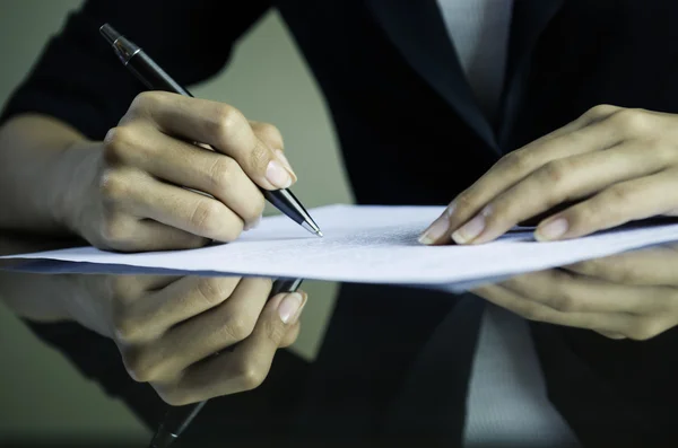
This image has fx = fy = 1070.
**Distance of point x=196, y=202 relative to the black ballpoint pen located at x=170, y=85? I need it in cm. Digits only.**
6.2

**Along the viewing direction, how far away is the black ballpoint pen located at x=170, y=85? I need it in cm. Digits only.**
46.1

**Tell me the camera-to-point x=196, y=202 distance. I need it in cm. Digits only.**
42.9

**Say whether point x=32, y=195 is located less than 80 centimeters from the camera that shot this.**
yes

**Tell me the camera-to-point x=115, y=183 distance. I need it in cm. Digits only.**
43.7

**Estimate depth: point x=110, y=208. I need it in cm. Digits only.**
43.9

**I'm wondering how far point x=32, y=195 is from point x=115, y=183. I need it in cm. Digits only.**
12.6

